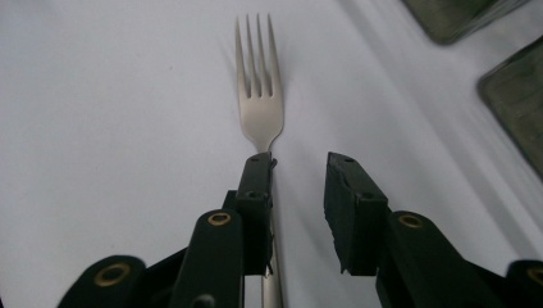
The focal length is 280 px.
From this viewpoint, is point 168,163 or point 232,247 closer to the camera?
point 232,247

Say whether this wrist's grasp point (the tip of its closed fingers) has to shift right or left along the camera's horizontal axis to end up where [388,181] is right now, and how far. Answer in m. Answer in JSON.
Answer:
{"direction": "right", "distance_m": 0.051}

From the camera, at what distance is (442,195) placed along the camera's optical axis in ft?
0.46

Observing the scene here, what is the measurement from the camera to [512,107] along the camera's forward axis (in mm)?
132

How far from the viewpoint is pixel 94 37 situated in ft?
0.55

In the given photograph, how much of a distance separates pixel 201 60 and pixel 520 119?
6.53 inches

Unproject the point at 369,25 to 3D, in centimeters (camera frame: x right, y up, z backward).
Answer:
(5.6, 7.4, -15.8)

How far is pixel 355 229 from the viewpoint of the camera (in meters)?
0.07

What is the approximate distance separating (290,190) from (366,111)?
5.9cm

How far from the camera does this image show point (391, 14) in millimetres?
159

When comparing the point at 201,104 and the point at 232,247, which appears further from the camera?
the point at 201,104

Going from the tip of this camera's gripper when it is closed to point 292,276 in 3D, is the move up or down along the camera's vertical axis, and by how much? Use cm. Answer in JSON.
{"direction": "down", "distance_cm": 5.3}

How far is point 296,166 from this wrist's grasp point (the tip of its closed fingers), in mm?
33

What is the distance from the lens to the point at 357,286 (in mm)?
133

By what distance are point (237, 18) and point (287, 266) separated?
140 millimetres

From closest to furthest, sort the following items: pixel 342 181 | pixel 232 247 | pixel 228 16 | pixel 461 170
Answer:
1. pixel 232 247
2. pixel 342 181
3. pixel 461 170
4. pixel 228 16

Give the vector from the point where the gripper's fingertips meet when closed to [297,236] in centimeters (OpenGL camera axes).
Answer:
(0.4, -3.5, -2.6)

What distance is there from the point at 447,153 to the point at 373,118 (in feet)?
0.14

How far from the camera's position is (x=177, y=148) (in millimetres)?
151

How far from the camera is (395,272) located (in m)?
0.07

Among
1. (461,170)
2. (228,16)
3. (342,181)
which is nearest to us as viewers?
(342,181)

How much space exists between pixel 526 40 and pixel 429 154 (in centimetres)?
8.6

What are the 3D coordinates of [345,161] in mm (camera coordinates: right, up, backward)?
(25, -2, -95)

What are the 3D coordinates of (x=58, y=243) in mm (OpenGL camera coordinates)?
(-111, -46, -144)

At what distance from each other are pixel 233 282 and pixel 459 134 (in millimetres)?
145

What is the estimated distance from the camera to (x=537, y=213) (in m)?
0.14

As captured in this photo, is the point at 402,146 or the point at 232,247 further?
the point at 402,146
